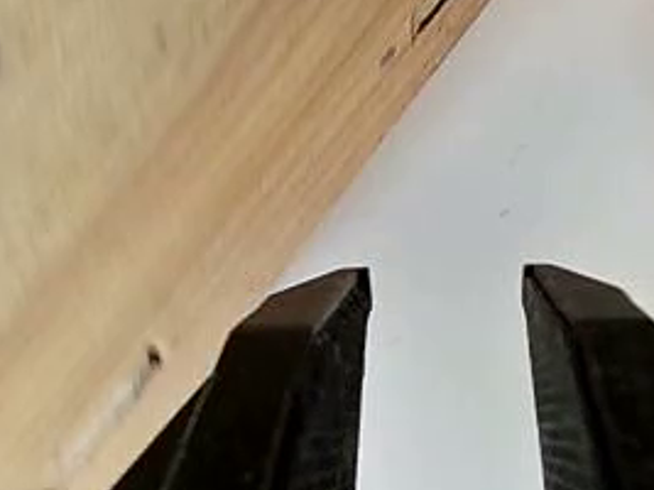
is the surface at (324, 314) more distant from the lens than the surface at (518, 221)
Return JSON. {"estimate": false}
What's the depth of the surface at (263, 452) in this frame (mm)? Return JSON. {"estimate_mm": 64}
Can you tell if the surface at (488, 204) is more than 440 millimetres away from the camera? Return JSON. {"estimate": false}
